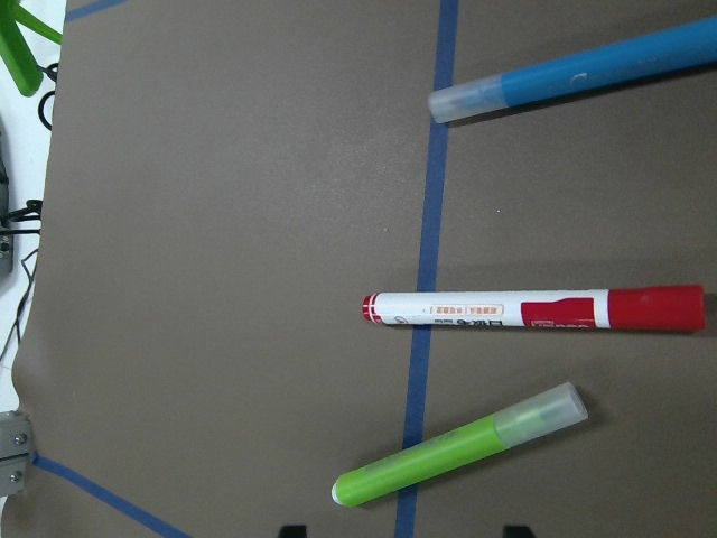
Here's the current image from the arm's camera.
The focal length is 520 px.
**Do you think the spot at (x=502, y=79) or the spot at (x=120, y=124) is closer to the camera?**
The spot at (x=502, y=79).

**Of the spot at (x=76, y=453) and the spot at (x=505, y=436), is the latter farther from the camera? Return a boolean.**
False

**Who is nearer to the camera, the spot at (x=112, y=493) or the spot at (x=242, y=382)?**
The spot at (x=242, y=382).

